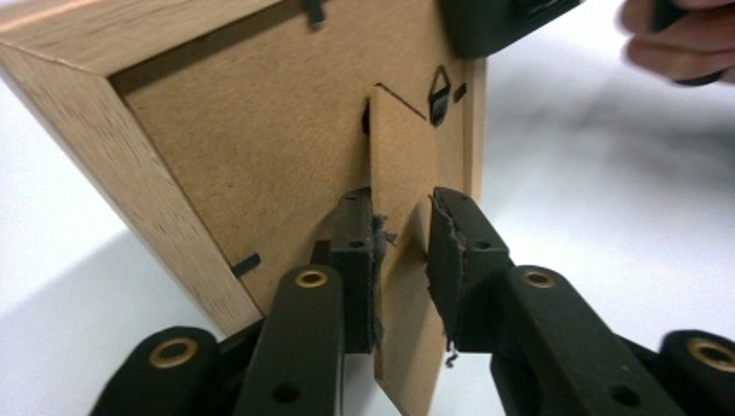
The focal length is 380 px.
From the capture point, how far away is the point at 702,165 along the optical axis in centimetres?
21.9

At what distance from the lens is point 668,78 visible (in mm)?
161

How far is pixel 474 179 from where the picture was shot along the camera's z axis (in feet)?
0.577

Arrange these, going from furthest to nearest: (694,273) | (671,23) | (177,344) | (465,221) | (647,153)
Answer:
(647,153)
(694,273)
(671,23)
(465,221)
(177,344)

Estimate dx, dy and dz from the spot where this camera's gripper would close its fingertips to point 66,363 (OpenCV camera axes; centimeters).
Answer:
(-11.5, 4.8, 1.7)

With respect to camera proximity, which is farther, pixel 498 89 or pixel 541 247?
pixel 498 89

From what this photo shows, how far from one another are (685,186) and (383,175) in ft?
0.690

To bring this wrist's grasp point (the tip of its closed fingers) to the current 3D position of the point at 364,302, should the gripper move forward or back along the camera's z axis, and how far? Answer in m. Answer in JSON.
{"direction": "back", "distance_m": 0.040}

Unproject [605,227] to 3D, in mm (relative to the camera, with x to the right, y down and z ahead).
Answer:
(120, 10, 186)

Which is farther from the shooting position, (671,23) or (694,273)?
(694,273)

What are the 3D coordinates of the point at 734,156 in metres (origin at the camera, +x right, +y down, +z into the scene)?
(0.223, -0.031, 0.226)

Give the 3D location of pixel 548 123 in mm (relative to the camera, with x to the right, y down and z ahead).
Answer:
(111, -51, 227)

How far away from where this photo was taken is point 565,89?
24.9 centimetres

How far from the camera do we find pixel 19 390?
0.124 metres

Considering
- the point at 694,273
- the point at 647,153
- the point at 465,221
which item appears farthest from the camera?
the point at 647,153

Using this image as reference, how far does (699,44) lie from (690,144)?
0.111 m

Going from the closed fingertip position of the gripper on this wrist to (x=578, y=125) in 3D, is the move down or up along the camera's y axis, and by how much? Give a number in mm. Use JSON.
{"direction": "up", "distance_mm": 57}

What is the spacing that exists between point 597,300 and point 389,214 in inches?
5.00

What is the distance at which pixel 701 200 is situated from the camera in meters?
0.203

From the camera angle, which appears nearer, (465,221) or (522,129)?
(465,221)

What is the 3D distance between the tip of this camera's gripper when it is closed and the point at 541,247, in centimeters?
9.7

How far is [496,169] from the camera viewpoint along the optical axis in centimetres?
20.1

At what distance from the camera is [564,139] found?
0.220 meters

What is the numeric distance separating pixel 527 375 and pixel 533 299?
0.013m

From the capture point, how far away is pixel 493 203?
187mm

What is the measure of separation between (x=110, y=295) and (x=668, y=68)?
0.245 metres

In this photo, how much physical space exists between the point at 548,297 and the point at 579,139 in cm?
19.5
